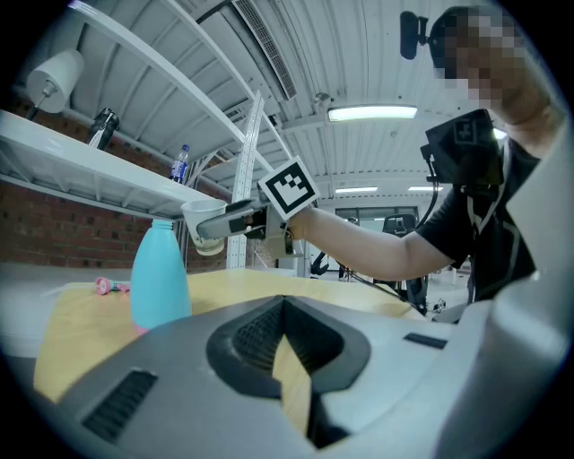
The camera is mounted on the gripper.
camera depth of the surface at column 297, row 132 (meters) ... 2.15
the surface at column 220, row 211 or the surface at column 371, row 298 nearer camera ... surface at column 220, row 211
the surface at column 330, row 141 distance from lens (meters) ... 2.30
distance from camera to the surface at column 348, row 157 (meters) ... 2.72
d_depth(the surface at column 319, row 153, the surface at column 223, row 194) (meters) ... 1.38
